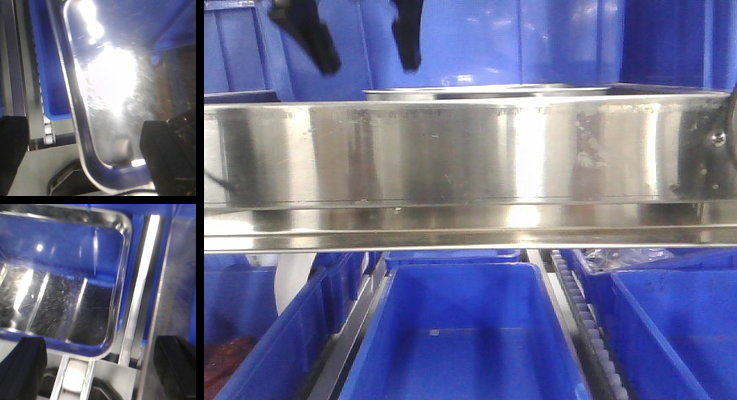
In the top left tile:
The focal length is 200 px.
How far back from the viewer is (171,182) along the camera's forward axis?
79 millimetres

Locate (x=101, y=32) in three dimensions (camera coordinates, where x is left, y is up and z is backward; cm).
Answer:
(-0.3, 7.0, -21.4)

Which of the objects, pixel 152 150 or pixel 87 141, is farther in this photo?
pixel 87 141

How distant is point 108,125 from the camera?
8.63 inches

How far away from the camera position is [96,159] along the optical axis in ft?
0.636

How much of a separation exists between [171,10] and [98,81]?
0.105m

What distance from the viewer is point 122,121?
223 mm

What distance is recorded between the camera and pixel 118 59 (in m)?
0.245

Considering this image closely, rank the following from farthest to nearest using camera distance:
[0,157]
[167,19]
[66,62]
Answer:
[167,19] → [66,62] → [0,157]

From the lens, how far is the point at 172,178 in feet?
0.253

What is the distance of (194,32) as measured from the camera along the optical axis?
0.255 m

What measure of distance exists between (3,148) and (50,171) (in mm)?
1147

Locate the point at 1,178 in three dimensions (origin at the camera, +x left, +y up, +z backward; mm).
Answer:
(37, -31, -77)

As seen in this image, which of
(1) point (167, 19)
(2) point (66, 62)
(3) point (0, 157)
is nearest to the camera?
(3) point (0, 157)

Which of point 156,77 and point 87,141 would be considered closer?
point 87,141

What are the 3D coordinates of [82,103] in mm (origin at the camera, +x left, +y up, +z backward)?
(16, -5, -210)

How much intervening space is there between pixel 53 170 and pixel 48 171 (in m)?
0.028

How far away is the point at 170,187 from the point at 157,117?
15.3 cm

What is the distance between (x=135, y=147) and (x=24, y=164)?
1.040 meters

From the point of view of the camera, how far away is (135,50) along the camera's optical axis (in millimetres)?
250

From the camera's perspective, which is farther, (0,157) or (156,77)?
(156,77)

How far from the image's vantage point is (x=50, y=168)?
1137mm
